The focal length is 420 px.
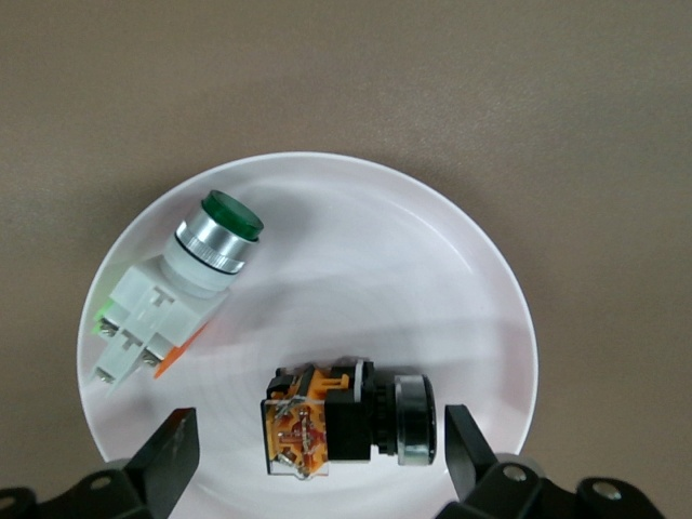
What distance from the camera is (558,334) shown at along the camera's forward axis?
0.18 metres

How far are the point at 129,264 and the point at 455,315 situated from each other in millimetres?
132

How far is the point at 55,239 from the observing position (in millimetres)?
174

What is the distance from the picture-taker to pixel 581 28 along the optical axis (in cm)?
15.6

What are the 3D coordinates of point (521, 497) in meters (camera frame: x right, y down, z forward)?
(0.040, 0.054, 0.095)

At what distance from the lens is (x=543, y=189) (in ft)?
0.55

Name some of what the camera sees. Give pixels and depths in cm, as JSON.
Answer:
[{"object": "orange switch", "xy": [346, 417], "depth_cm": 16.0}, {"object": "pink plate", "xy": [454, 271], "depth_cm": 17.1}, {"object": "green pushbutton", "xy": [174, 304], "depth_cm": 14.4}]

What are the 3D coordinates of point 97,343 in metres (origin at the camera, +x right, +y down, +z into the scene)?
(-0.098, 0.032, 0.163)

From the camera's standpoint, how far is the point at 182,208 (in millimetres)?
155

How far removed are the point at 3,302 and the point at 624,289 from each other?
0.27 metres

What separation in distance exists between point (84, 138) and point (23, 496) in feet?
0.42

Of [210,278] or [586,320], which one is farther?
[586,320]

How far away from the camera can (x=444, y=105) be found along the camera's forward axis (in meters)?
0.16

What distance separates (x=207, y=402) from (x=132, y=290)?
7.2 cm

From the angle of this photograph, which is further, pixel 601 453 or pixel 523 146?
pixel 601 453

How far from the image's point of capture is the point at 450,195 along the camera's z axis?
17.0cm

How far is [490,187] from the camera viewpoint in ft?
0.55
